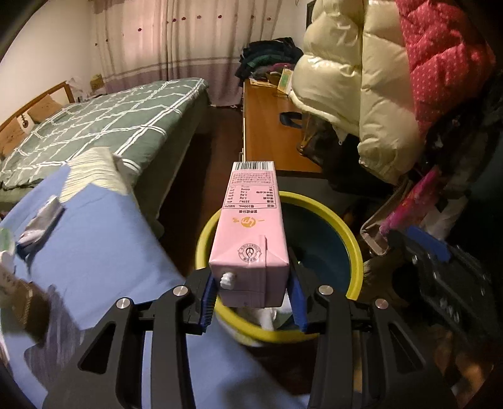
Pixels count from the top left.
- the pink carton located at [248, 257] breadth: 3.7 centimetres
